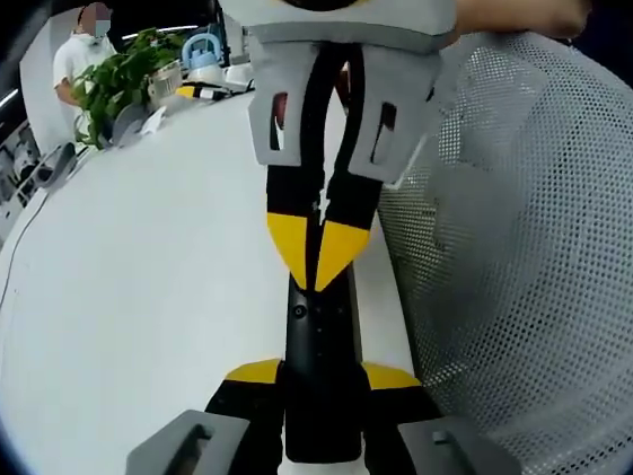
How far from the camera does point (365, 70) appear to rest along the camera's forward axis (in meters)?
0.08

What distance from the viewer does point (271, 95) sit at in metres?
0.09

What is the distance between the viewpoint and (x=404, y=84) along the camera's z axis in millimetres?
77

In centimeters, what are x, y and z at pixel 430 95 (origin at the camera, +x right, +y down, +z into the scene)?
(4.5, -5.8, 7.6)

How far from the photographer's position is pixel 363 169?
97mm

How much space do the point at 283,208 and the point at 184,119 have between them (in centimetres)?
50.2

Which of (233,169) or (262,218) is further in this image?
(233,169)

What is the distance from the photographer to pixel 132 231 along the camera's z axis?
200mm

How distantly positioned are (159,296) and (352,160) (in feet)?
0.55

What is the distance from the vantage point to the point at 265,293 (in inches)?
6.10

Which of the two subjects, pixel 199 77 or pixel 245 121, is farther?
pixel 199 77

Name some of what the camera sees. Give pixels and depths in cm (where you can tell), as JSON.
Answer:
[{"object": "remote", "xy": [319, 372], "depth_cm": 10.0}, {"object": "white desk", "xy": [143, 315], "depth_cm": 14.0}, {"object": "mesh chair", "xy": [538, 270]}]

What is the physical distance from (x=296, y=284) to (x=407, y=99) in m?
0.11

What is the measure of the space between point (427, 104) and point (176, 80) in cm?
66.6

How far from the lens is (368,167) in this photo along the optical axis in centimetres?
9.6

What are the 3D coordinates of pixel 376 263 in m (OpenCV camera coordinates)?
(0.043, 0.019, 0.169)

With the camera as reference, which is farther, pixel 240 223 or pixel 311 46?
pixel 240 223

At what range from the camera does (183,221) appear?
20.6cm
